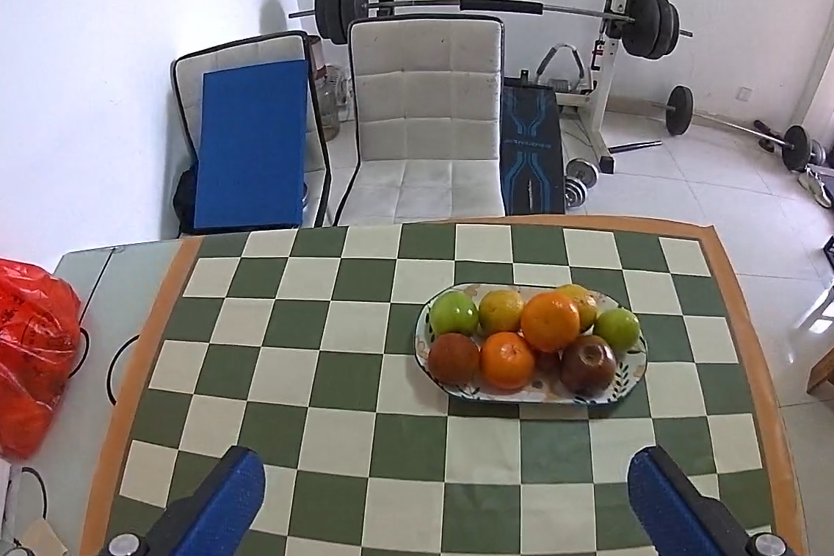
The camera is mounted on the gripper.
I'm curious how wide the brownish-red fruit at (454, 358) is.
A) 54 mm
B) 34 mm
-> A)
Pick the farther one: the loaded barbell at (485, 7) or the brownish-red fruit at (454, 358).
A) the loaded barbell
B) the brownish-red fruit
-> A)
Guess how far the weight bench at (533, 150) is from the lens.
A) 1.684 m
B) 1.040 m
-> A)
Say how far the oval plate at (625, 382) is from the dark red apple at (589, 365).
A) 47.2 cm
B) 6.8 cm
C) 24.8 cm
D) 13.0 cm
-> B)
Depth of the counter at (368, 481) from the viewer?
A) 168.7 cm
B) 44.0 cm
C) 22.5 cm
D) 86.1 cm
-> B)
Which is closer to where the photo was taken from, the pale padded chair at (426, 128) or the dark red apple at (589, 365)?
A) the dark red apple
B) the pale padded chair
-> A)
